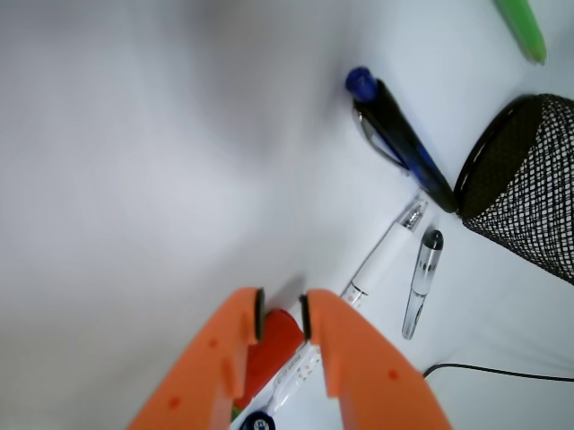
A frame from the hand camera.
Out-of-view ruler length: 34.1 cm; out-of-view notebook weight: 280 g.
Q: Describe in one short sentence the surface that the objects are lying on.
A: The objects are lying on a plain white surface.
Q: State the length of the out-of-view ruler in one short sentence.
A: The out-of-view ruler is 34.1 cm long.
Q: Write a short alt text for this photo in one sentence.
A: An orange gripper reaches over scattered pens beside a black mesh cup.
Q: The point @ x=270, y=354 and pixel x=91, y=230: which of them is farther from the lens?
A: The point @ x=270, y=354
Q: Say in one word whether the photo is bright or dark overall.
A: Bright
Q: Range to the dark blue pen @ x=399, y=144, in mm? A rough figure will do.
A: About 105 millimetres
Q: How far off is the silver-white pen @ x=421, y=282 from whoever took this picture, in mm? A rough figure will do.
A: About 204 millimetres
Q: How much depth separates pixel x=87, y=356 from the lime green pen @ x=525, y=27, in mm? A rough figure will do.
A: About 40 millimetres
